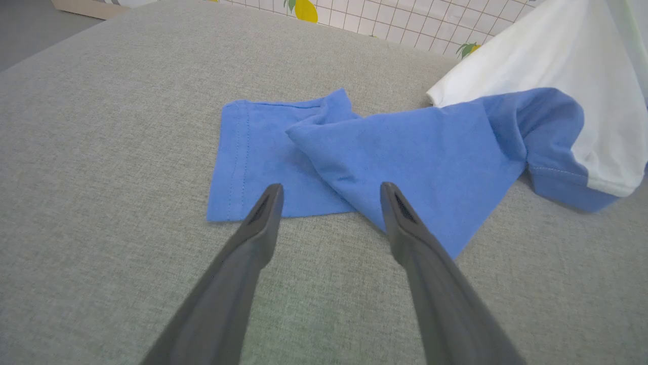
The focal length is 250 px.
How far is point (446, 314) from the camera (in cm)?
5.6
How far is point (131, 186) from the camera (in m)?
0.154
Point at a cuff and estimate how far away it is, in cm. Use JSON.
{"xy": [232, 157], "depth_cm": 17.2}
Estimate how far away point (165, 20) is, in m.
0.309
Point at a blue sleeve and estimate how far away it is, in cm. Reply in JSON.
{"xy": [405, 147], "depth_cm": 17.4}
